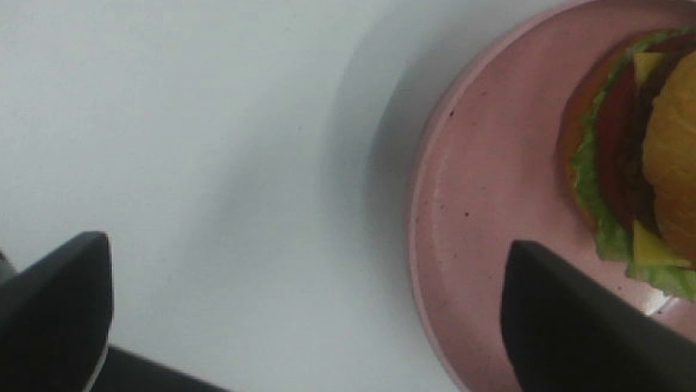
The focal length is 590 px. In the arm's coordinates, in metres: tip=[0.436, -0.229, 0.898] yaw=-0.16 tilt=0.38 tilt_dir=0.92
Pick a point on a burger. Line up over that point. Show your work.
Burger: pixel (643, 159)
Spot straight below the gripper: (251, 189)
Offset right in the picture ≈ 0.149 m
Offset up in the picture ≈ 0.015 m
Picture right, in the arm's axes = (cos(yaw), sin(yaw)) = (cos(-0.16), sin(-0.16)) = (0.987, -0.159)
Picture up, in the arm's axes = (-sin(yaw), cos(yaw)) = (0.159, 0.987)
Move = offset right × picture right + offset up × picture up = 0.149 × (0.987, -0.159) + 0.015 × (0.159, 0.987) = (0.149, -0.009) m
New position = tip + move = (0.436, -0.229) + (0.149, -0.009) = (0.585, -0.238) m
Distance to move = √(0.149² + (-0.009)²) = 0.149 m
Already lined up (within 0.02 m)? 0.149 ≥ 0.02, so no
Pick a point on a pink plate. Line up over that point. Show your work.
Pink plate: pixel (482, 218)
Spot straight below the gripper: (251, 189)
Offset right in the picture ≈ 0.099 m
Offset up in the picture ≈ -0.013 m
Picture right, in the arm's axes = (cos(yaw), sin(yaw)) = (cos(-0.16), sin(-0.16)) = (0.987, -0.159)
Picture up, in the arm's axes = (-sin(yaw), cos(yaw)) = (0.159, 0.987)
Move = offset right × picture right + offset up × picture up = 0.099 × (0.987, -0.159) + (-0.013) × (0.159, 0.987) = (0.096, -0.029) m
New position = tip + move = (0.436, -0.229) + (0.096, -0.029) = (0.532, -0.258) m
Distance to move = √(0.096² + (-0.029)²) = 0.100 m
Already lined up (within 0.02 m)? 0.100 ≥ 0.02, so no
